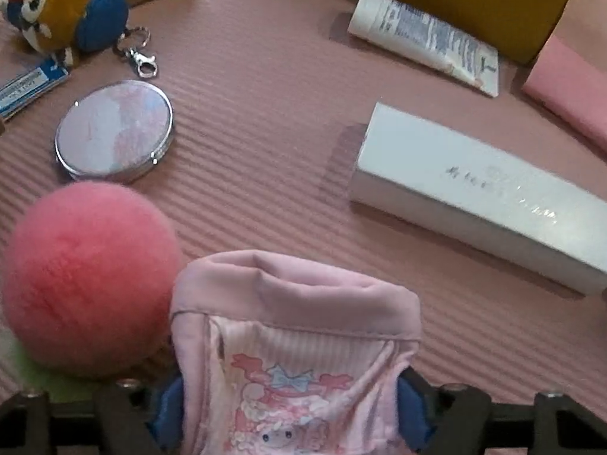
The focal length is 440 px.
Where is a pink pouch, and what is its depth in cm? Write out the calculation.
Pixel: (295, 365)
Opposite edges: (178, 366), (400, 373)
Size in pixels = sqrt((400 - 178)**2 + (373 - 366)**2) = 222 px
Real size ~ 6.1 cm
Distance = focal length * real size / size in pixels = 440 * 6.1 / 222 = 12.1 cm
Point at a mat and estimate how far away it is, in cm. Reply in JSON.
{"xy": [272, 98], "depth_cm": 24.2}
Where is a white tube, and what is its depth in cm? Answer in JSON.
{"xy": [426, 39], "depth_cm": 25.8}
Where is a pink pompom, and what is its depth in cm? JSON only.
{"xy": [91, 276], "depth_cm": 11.9}
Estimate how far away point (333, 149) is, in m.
0.23
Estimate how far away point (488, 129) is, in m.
0.25
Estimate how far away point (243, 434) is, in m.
0.11
